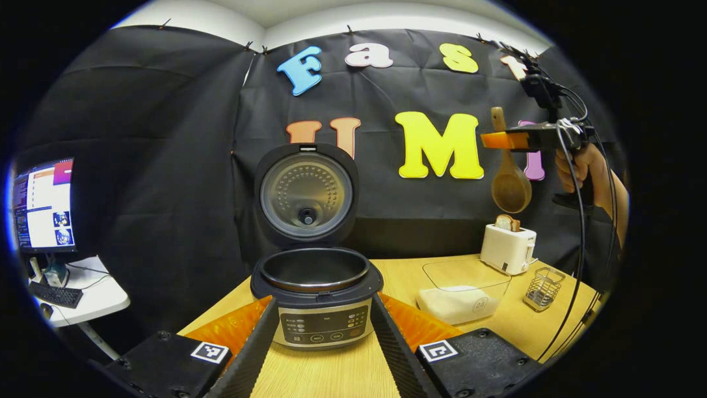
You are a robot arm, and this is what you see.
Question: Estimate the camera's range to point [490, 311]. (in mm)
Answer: Around 283 millimetres.

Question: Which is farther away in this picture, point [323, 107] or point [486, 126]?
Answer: Point [323, 107].

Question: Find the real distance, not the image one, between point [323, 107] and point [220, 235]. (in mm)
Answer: Around 758 millimetres.

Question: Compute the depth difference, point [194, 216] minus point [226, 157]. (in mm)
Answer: Around -130 millimetres.

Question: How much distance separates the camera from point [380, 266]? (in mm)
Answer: Around 665 millimetres.

